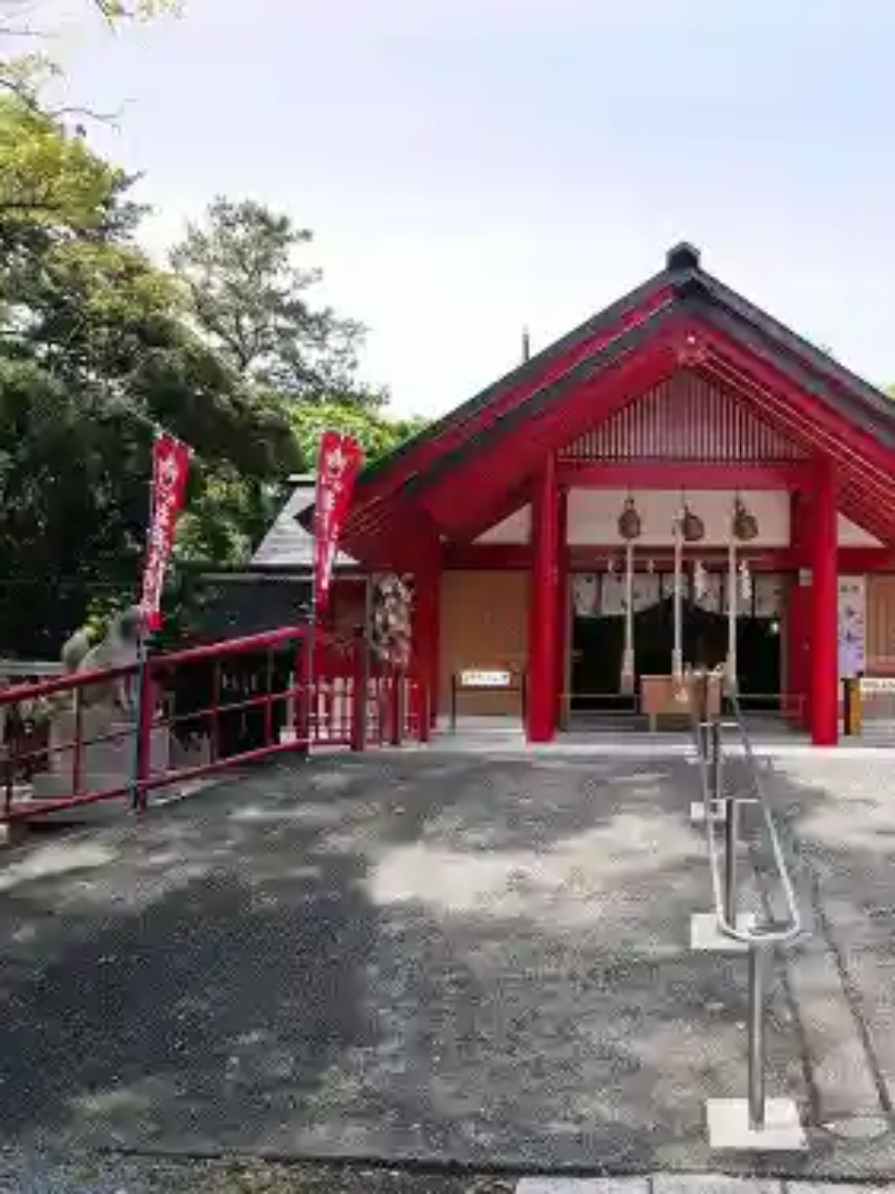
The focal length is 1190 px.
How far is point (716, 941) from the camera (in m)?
5.801
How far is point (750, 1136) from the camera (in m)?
4.125
